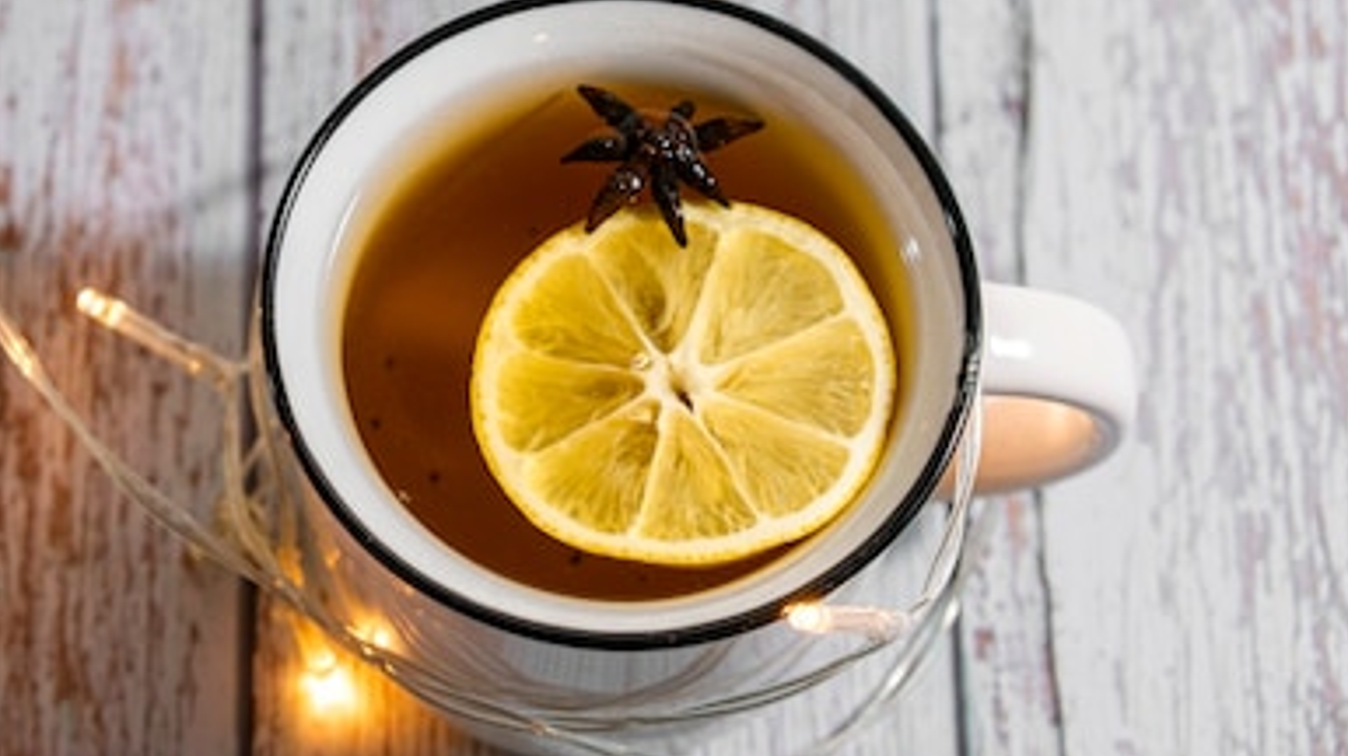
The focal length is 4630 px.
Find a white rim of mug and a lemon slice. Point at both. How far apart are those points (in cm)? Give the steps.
White rim of mug: at (793, 589), depth ~ 58.1 cm
Lemon slice: at (684, 386), depth ~ 60.1 cm
Difference across the image ~ 2.7 cm
Depth difference = 60.1 - 58.1 = 2.0 cm
Total distance = sqrt(difference across the image**2 + depth difference**2) = sqrt(2.7**2 + 2.0**2) = 3.4 cm
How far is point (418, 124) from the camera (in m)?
0.61
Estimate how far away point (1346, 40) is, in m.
0.70
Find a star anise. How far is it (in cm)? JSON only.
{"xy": [656, 159], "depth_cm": 60.9}
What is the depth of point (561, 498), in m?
0.60
